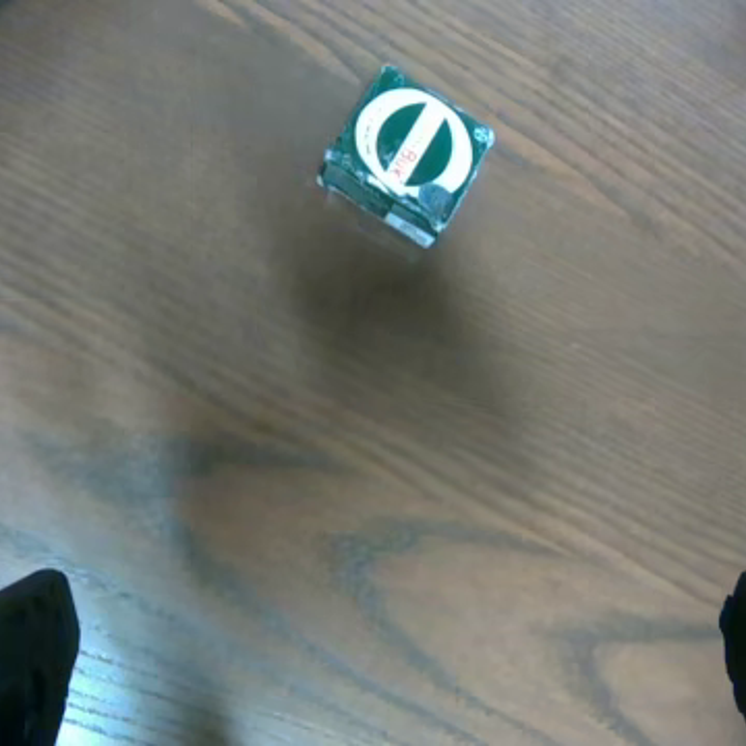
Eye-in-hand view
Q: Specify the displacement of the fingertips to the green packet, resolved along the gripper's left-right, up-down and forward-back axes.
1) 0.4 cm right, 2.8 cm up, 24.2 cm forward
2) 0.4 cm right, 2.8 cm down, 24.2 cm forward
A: 1
